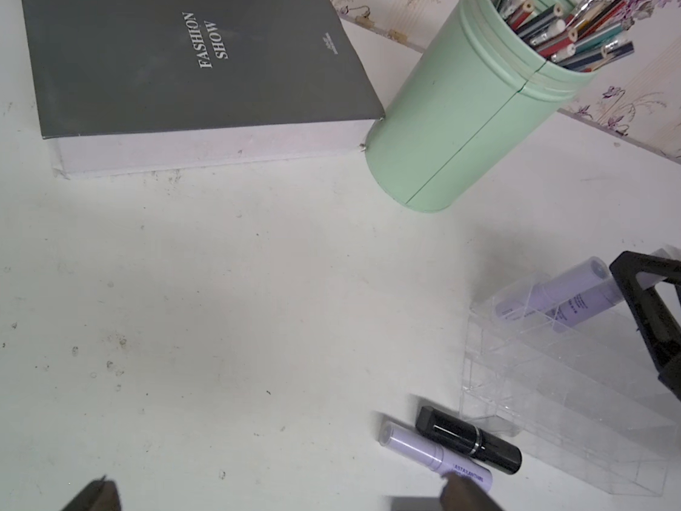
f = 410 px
What depth would a depth sensor at the camera report for the point at (103, 394)?
roughly 8.8 inches

What depth would a depth sensor at the camera report for the point at (369, 448)?
roughly 11.2 inches

What depth would a depth sensor at the camera report for the point at (669, 88)?
roughly 25.1 inches

